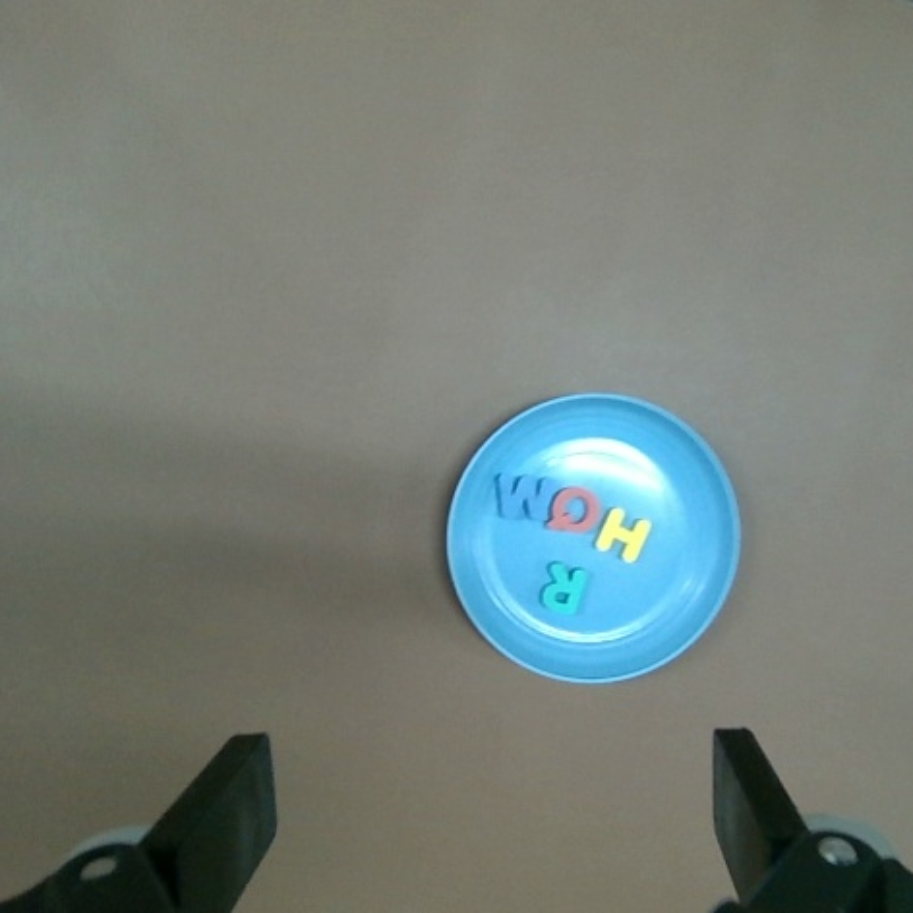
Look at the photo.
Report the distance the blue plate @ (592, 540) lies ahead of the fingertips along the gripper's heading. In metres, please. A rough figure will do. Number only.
0.35
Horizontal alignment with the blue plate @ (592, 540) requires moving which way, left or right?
right
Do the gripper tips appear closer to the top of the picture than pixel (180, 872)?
yes
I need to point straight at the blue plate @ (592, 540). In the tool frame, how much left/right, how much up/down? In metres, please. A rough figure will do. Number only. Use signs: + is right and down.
[0.05, 0.03]
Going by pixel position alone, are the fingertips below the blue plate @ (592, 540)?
yes
